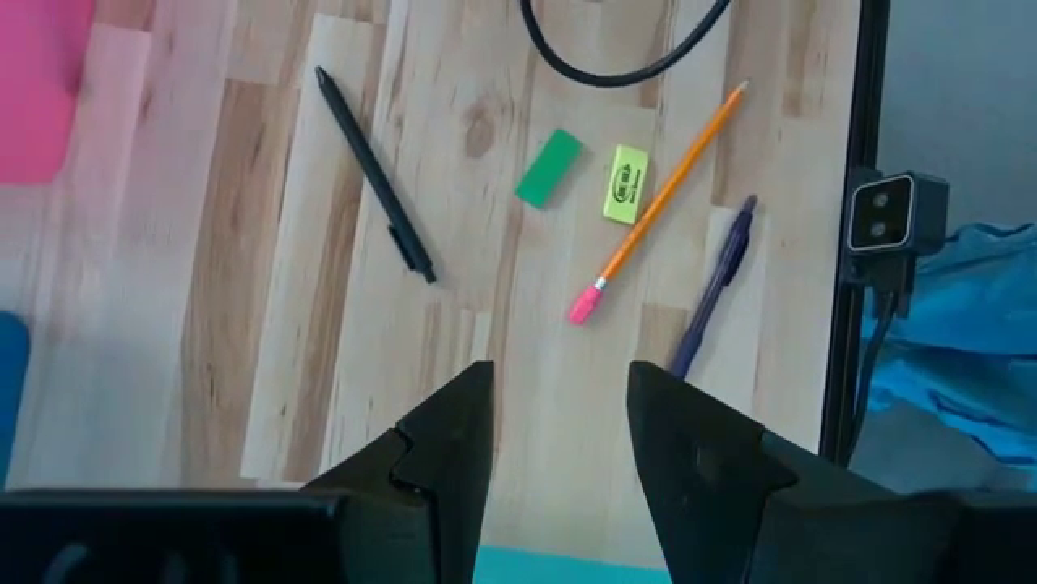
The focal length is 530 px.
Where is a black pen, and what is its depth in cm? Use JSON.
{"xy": [401, 229], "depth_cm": 31.3}
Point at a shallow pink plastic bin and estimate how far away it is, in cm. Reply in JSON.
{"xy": [41, 146], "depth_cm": 29.4}
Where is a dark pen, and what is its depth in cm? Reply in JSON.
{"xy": [733, 253], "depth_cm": 33.9}
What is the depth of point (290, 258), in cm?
31.0
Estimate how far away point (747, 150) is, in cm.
34.9
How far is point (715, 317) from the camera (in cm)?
34.2
